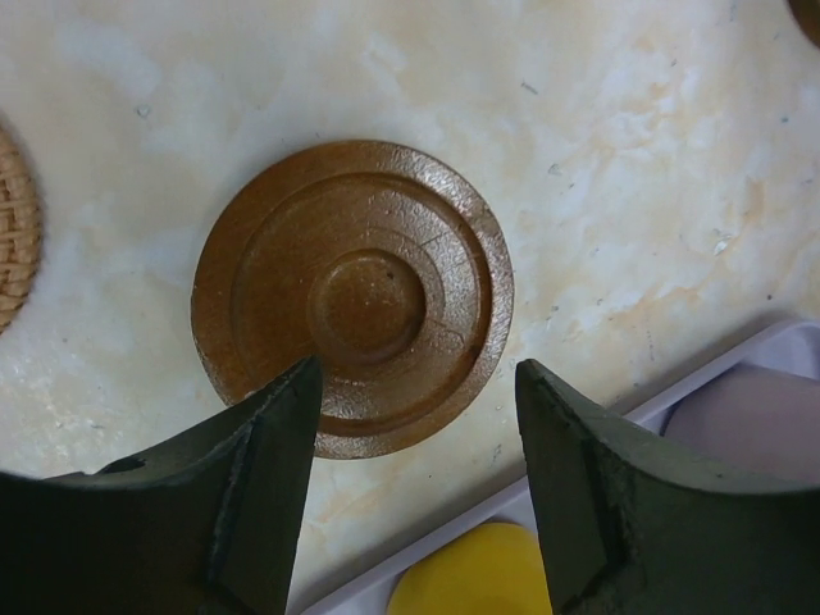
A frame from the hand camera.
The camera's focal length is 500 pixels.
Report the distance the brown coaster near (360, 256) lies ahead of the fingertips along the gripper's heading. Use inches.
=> 1.6
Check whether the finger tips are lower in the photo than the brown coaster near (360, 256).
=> yes
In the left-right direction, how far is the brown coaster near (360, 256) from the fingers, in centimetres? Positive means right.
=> -2.0
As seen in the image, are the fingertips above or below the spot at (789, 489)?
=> above
